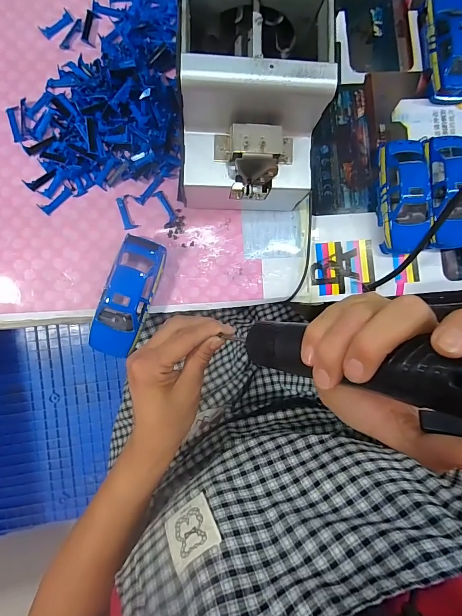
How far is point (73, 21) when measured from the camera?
37.4 cm

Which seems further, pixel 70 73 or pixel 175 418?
pixel 70 73

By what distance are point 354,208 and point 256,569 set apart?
14.21 inches

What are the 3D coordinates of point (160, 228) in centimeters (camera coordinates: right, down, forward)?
(-8.0, -9.2, 39.2)

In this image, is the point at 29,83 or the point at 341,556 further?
the point at 29,83

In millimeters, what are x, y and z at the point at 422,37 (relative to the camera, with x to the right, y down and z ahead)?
(234, -331, 408)

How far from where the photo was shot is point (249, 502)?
290 mm

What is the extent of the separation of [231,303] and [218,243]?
70 millimetres

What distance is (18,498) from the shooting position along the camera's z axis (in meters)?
0.839

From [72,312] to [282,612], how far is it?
0.323 m

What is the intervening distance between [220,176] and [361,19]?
0.297m

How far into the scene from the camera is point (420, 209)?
387mm

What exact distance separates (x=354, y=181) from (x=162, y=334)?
29.0cm

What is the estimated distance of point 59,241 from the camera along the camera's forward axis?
387mm

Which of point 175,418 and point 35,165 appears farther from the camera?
point 35,165

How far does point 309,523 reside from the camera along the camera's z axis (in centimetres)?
26.5

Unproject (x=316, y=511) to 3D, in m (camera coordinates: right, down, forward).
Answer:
(0.066, 0.154, 0.276)

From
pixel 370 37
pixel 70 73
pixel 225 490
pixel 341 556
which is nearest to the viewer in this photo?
pixel 341 556

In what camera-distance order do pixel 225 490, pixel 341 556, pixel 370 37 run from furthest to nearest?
pixel 370 37 > pixel 225 490 > pixel 341 556

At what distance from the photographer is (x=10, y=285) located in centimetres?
38.1

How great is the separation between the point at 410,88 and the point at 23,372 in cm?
92.8

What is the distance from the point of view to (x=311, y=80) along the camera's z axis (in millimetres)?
257

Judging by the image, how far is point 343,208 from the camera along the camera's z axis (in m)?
0.408
